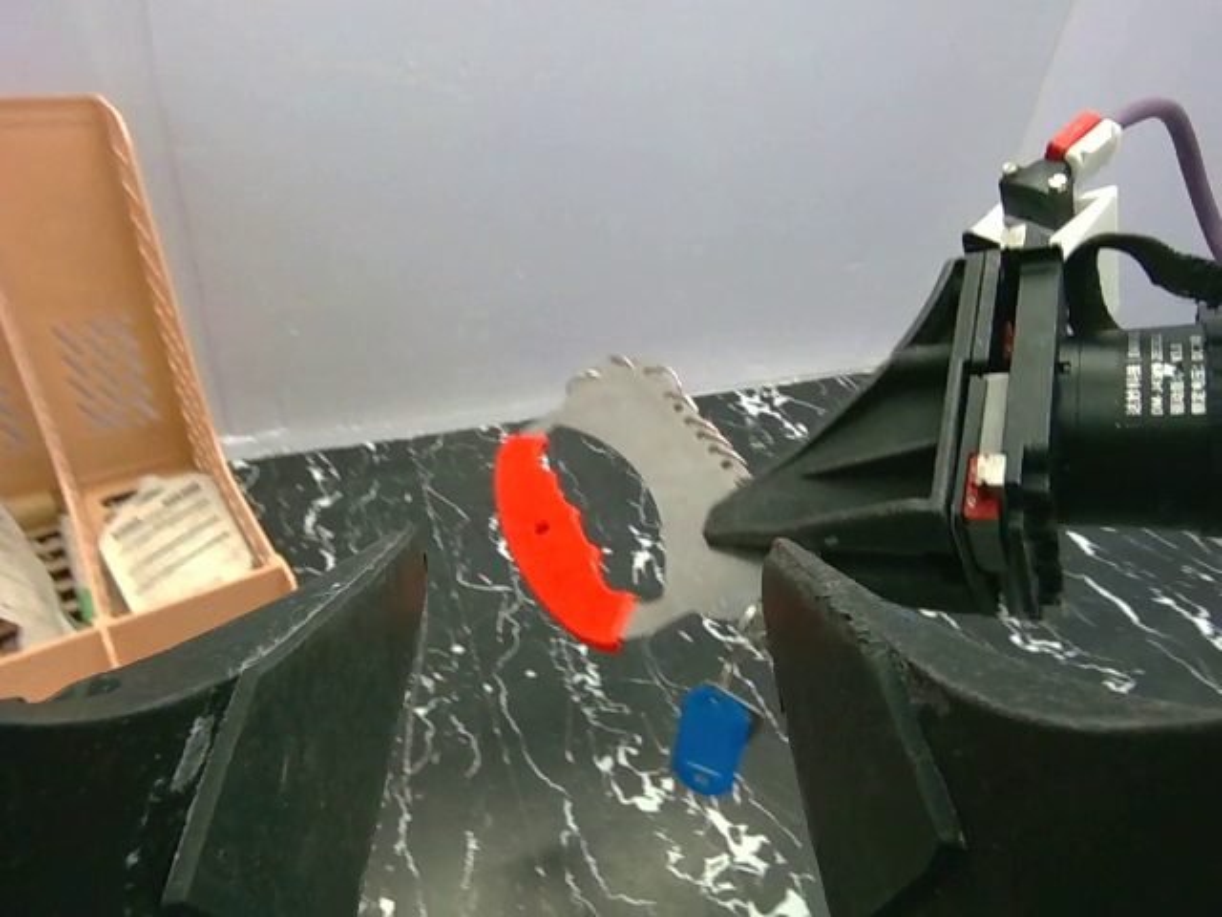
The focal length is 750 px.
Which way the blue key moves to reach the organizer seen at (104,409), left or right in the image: left.
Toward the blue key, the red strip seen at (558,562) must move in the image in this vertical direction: down.
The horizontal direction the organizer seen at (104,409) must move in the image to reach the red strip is right.
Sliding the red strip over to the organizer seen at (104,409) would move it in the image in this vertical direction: up.
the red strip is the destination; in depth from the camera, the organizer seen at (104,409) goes closer
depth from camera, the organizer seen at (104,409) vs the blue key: farther
